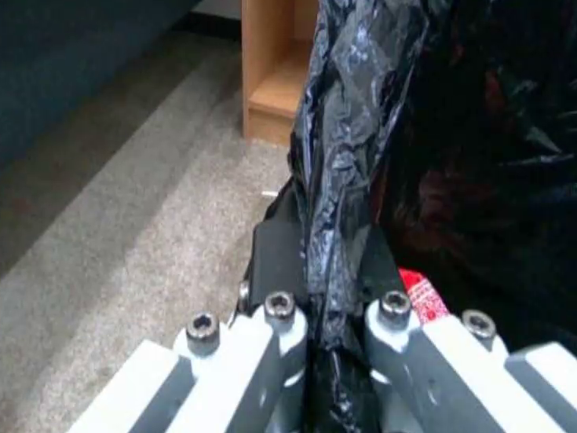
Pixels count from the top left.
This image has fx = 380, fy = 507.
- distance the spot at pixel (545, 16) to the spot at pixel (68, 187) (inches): 29.1
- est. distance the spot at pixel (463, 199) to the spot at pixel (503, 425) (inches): 6.2
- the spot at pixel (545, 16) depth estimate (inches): 6.1
